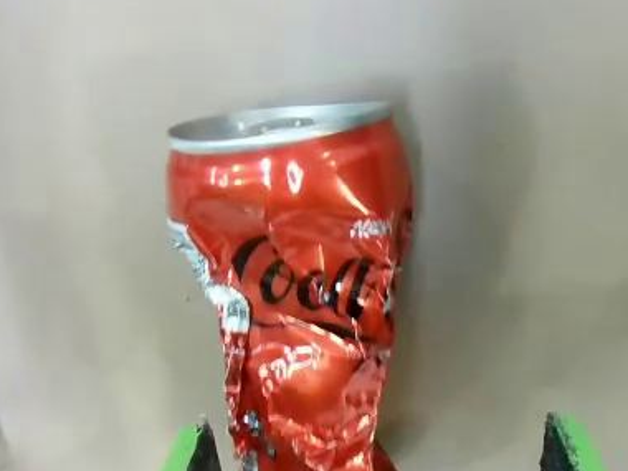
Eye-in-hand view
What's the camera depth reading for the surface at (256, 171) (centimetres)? Somewhere near 11.7 cm.
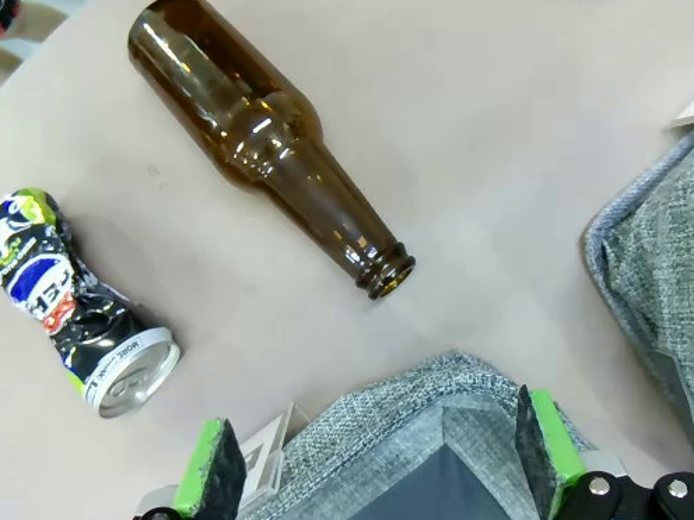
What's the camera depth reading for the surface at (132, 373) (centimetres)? Somewhere near 22.6 cm.
